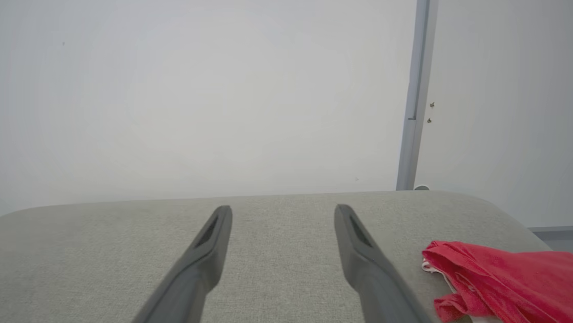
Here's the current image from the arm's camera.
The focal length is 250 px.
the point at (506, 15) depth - 0.53m
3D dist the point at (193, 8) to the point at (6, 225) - 0.60m
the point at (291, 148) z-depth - 0.65m
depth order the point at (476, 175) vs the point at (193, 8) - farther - the point at (476, 175)
